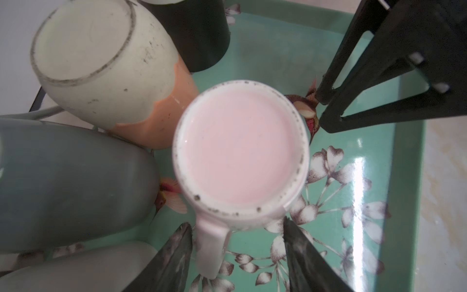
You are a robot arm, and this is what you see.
In this picture, the white mug at [229, 96] is positioned, with respect to the cream mug at [107, 63], to the right.
Looking at the image, the teal flowered tray at [355, 212] is positioned relative to the white mug at [229, 96] in this vertical direction: down.
If the robot picked up the white mug at [229, 96], it would carry it to the teal flowered tray at [355, 212] by moving it to the right in the frame.
